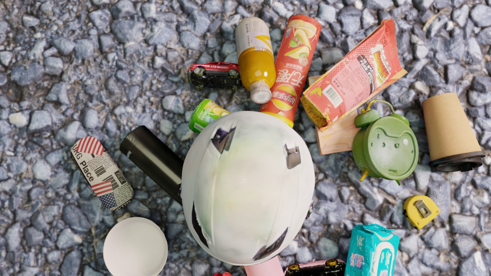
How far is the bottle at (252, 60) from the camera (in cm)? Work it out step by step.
Opposite edges: (251, 16), (261, 103)
True span across the line of sight ≈ 16.4 cm
Span in the image = √((261 − 251)² + (103 − 16)²) = 88 px
Focal length ≈ 350 px
Depth = focal length × true span / span in the image = 350 × 16.4 / 88 = 65.2 cm
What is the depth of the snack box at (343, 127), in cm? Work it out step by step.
Opposite edges: (320, 75), (332, 153)
True span across the line of sight ≈ 15.6 cm
Span in the image = √((332 − 320)² + (153 − 75)²) = 79 px
Depth = focal length × true span / span in the image = 350 × 15.6 / 79 = 69.1 cm
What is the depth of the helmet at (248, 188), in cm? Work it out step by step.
Opposite edges: (247, 110), (247, 265)
True span across the line of sight ≈ 24.2 cm
Span in the image = 265 − 110 = 155 px
Depth = focal length × true span / span in the image = 350 × 24.2 / 155 = 54.6 cm
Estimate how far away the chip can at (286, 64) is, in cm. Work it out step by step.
Opposite edges: (306, 15), (276, 117)
True span across the line of sight ≈ 20.5 cm
Span in the image = √((306 − 276)² + (117 − 15)²) = 106 px
Depth = focal length × true span / span in the image = 350 × 20.5 / 106 = 67.7 cm
